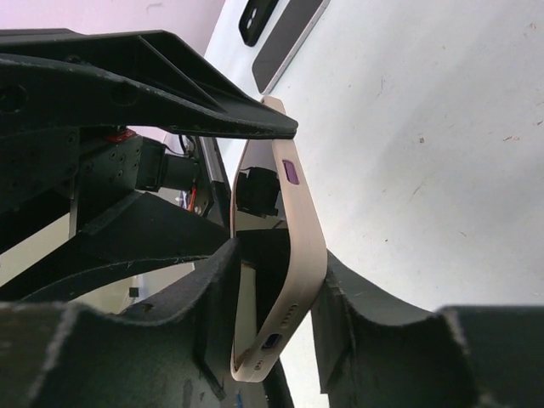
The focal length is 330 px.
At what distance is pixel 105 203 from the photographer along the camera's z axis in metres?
0.18

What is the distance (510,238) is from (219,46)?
61.2cm

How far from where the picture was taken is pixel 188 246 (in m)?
0.18

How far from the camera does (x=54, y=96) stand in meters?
0.10

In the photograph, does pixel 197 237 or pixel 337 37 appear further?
pixel 337 37

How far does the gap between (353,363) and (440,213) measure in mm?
187

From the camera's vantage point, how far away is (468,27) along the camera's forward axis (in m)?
0.22

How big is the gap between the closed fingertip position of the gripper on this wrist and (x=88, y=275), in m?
0.09

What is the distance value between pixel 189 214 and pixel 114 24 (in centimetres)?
64.8

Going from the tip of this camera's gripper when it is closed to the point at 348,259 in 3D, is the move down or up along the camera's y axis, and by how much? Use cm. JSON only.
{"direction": "down", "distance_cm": 2.9}

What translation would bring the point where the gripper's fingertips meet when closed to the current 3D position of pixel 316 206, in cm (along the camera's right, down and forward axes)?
(4.2, -1.7, 18.1)

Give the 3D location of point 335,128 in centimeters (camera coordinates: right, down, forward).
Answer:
(5.8, -7.5, 32.3)

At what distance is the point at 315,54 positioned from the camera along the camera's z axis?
36.8 centimetres

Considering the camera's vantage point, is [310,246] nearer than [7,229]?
Yes

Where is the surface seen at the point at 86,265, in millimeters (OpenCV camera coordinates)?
(-88, 28, 153)

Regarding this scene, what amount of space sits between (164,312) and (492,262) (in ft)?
0.63

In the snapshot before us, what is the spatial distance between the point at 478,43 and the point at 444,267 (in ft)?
0.49

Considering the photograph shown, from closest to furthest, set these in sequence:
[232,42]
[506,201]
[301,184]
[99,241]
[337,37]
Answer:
[301,184] < [99,241] < [506,201] < [337,37] < [232,42]

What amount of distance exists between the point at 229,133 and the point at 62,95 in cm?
6.2

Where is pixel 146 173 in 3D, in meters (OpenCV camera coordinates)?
(-0.210, -0.052, 0.539)

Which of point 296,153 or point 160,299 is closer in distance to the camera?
point 160,299

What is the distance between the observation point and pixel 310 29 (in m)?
0.38

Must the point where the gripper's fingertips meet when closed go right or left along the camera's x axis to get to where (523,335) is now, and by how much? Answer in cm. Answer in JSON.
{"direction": "right", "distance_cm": 2.6}

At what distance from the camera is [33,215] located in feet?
0.51

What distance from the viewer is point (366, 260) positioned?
0.27 m

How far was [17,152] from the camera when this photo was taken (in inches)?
4.55

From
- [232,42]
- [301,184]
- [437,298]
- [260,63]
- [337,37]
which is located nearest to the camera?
[301,184]
